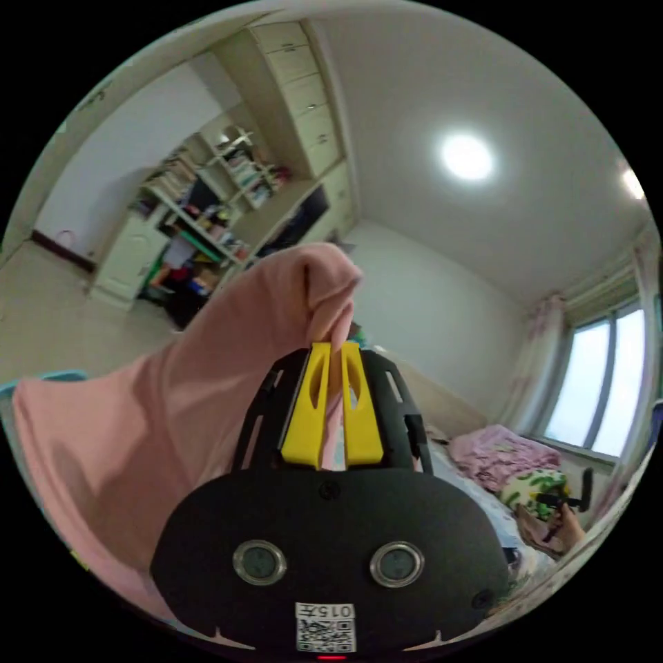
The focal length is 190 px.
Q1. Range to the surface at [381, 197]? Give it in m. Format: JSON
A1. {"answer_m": 3.525}

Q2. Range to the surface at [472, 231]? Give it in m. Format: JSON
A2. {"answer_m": 2.818}

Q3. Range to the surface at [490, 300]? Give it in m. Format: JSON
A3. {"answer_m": 3.481}

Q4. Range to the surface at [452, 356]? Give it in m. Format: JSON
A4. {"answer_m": 3.402}

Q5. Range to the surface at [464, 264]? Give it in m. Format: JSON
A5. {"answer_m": 3.689}

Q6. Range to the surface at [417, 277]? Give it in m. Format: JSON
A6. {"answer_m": 3.898}

